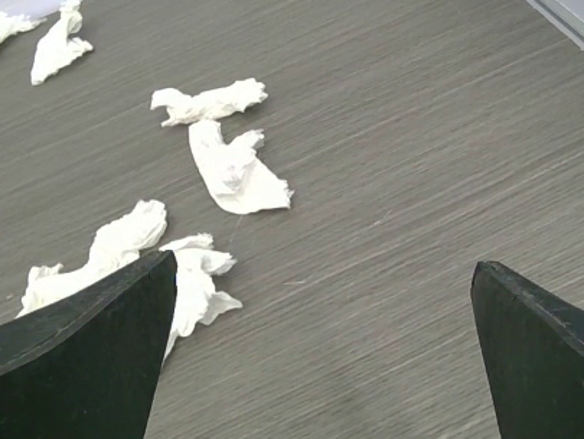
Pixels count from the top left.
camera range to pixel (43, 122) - 47.2 centimetres
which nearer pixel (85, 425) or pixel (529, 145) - Pixel (85, 425)
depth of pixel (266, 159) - 38.4 centimetres
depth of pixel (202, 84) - 44.8 centimetres
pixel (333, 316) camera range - 30.4 centimetres
